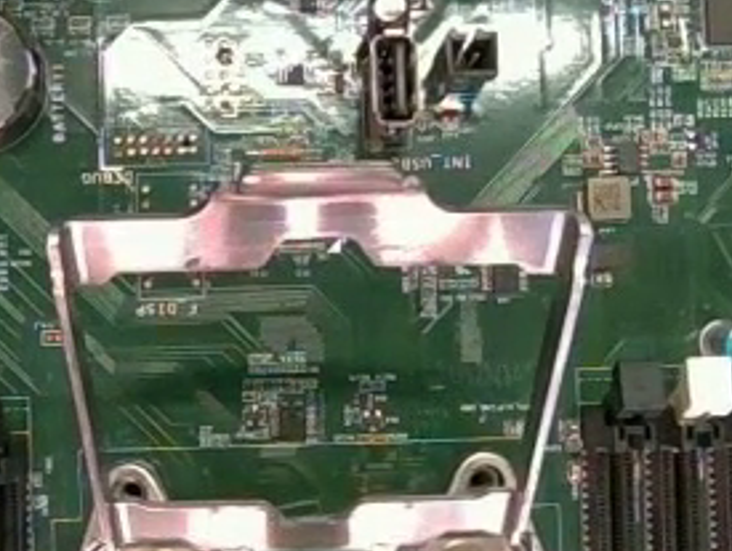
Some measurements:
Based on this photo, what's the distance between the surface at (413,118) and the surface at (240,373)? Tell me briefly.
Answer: Around 0.047 m.
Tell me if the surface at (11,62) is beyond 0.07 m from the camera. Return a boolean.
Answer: true
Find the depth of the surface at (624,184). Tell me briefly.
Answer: Roughly 0.173 m.
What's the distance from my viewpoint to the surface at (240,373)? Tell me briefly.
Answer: Around 0.165 m.
